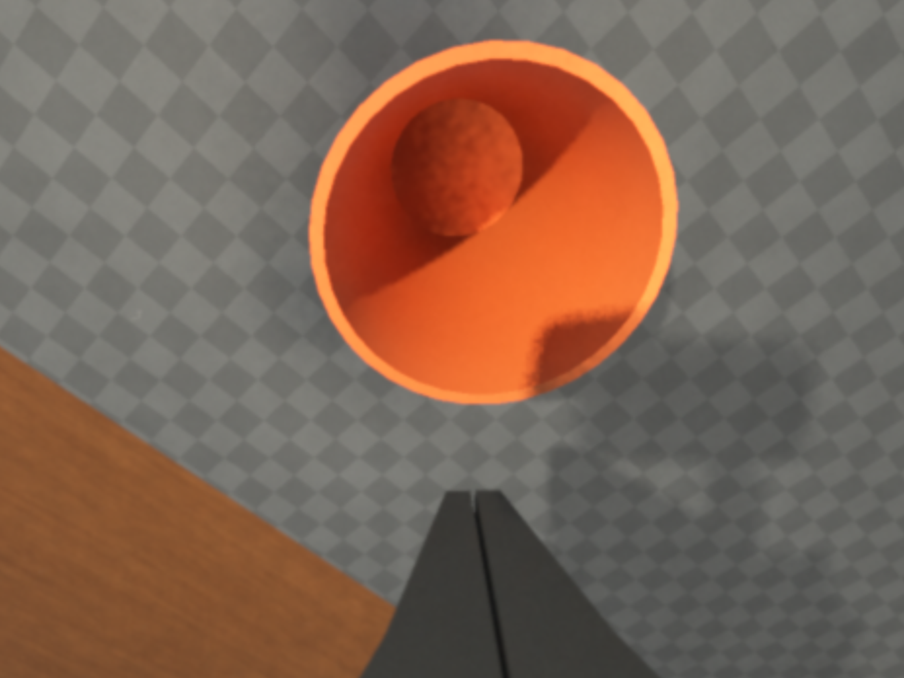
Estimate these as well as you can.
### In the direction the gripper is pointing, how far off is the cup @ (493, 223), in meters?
0.145m

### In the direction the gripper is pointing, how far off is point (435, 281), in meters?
0.100m

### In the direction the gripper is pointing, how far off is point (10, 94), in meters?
0.146m

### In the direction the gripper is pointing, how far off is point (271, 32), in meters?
0.145m

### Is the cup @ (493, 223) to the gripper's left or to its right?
right

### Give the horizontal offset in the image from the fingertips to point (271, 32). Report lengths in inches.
left by 2.5in

